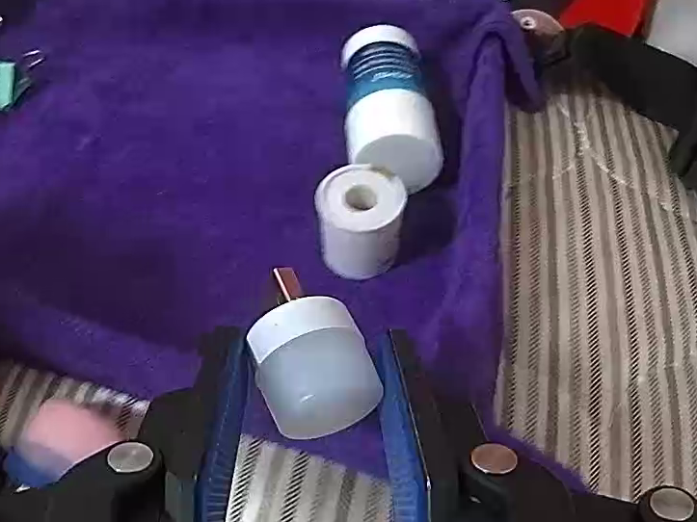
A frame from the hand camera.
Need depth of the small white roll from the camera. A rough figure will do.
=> 196 millimetres.
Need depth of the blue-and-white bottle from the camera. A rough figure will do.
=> 225 millimetres.
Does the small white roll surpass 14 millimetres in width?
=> Yes.
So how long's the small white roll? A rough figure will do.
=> 41 millimetres.
